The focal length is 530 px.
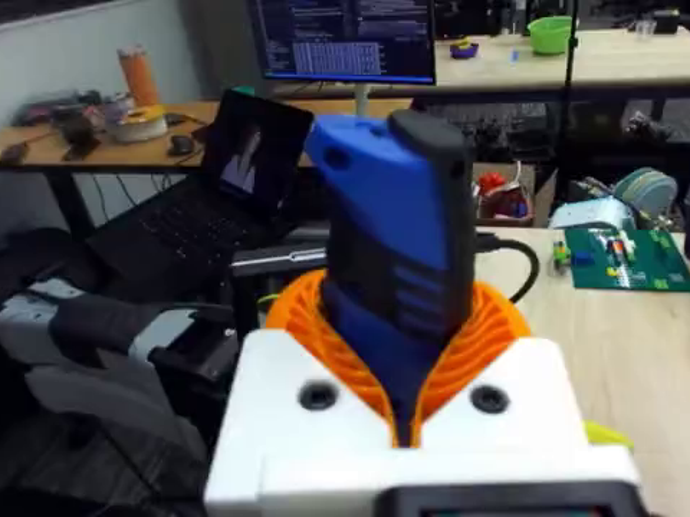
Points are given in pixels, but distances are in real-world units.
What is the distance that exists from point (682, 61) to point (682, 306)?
1789 mm

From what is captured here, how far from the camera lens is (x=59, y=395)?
1.584 ft

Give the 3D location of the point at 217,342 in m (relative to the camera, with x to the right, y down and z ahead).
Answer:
(-0.092, 0.062, 0.396)

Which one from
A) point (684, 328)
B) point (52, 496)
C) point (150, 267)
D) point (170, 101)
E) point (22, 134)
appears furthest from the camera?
point (170, 101)

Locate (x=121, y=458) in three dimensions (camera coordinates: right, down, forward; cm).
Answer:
(-67.9, 61.3, 167.6)

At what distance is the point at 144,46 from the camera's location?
291.6 cm

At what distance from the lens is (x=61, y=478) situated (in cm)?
163.9

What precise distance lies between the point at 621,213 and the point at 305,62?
104.7 centimetres

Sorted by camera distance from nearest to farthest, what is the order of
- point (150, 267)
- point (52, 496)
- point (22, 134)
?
1. point (150, 267)
2. point (52, 496)
3. point (22, 134)

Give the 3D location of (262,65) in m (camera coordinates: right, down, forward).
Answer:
(-0.254, -0.603, 1.655)

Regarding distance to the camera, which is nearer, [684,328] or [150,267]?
[684,328]

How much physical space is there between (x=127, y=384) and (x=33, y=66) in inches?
93.06

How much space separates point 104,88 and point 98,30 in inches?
10.59

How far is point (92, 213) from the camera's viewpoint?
8.446 ft

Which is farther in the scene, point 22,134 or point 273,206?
point 22,134

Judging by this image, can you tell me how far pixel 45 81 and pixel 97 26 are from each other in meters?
0.448

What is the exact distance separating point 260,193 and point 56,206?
6.234ft

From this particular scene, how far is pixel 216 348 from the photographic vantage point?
15.29 inches

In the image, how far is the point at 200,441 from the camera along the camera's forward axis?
0.409 m

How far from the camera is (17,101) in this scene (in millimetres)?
2239

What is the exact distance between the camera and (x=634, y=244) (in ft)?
2.433

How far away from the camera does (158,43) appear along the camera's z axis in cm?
302.9

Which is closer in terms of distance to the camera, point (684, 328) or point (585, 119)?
point (684, 328)
